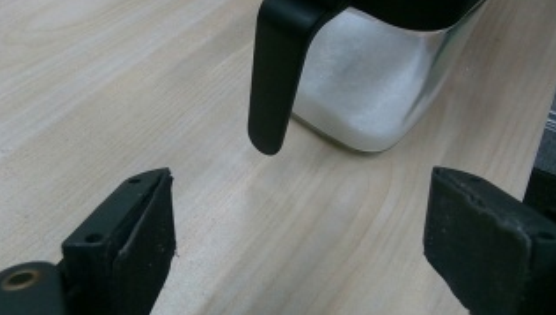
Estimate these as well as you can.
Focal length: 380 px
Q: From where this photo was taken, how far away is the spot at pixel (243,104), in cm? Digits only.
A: 19.0
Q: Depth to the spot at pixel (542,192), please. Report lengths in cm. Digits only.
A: 37.2
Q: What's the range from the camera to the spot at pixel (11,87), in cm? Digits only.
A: 18.3
